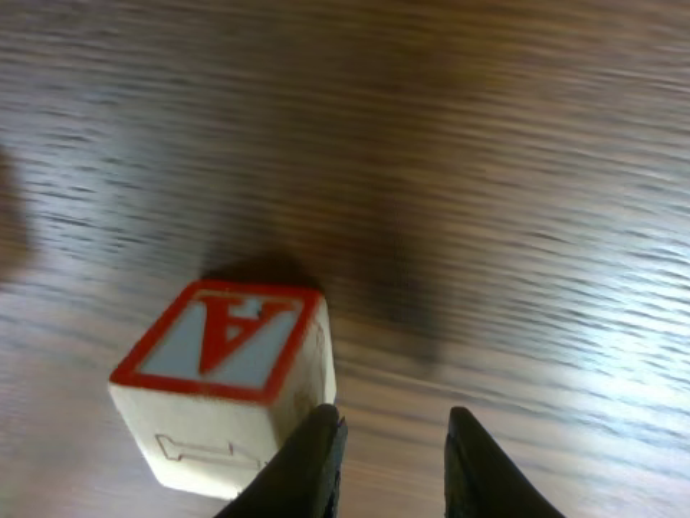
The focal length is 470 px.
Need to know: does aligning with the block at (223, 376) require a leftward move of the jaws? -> Yes
